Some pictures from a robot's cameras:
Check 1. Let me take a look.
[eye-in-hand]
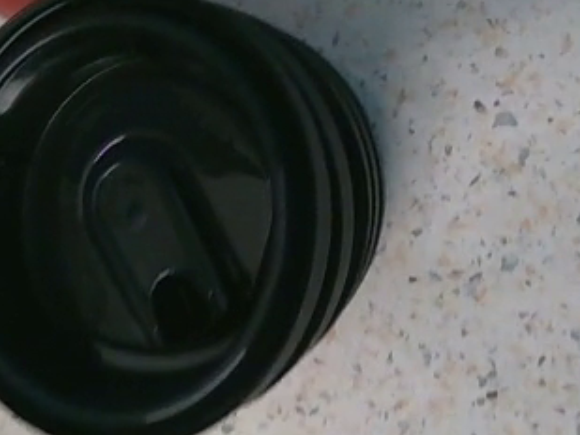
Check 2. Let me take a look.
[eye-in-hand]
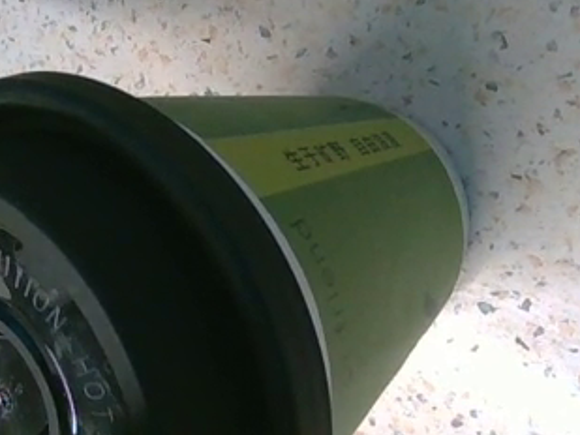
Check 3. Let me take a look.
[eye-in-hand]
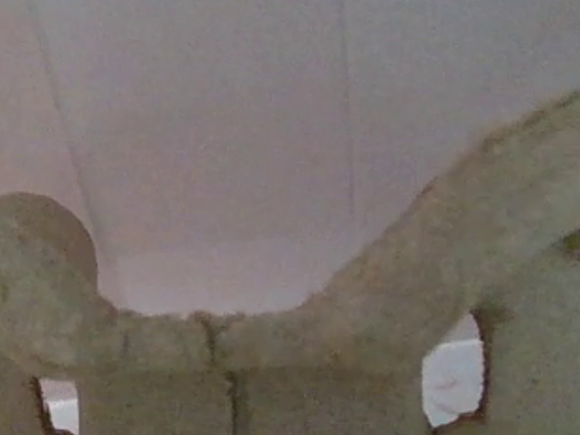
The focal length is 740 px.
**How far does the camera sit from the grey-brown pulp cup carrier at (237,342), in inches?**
about 2.4 inches

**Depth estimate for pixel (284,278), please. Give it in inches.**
about 7.8 inches

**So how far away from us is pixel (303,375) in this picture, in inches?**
about 2.5 inches

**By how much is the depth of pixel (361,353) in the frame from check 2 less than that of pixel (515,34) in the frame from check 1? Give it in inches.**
2.9 inches

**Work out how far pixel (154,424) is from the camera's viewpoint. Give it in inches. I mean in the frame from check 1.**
about 5.3 inches

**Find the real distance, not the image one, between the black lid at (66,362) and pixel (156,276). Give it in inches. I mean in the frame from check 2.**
about 0.7 inches

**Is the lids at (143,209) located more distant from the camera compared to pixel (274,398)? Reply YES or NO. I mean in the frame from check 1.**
NO

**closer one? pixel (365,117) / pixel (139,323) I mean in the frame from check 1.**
pixel (139,323)

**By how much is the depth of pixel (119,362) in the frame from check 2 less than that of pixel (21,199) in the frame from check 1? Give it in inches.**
3.2 inches

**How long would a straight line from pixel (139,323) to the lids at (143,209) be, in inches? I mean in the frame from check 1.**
about 0.9 inches

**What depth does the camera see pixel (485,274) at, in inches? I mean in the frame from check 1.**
about 7.4 inches

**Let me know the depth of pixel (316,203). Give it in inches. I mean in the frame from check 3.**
about 7.4 inches

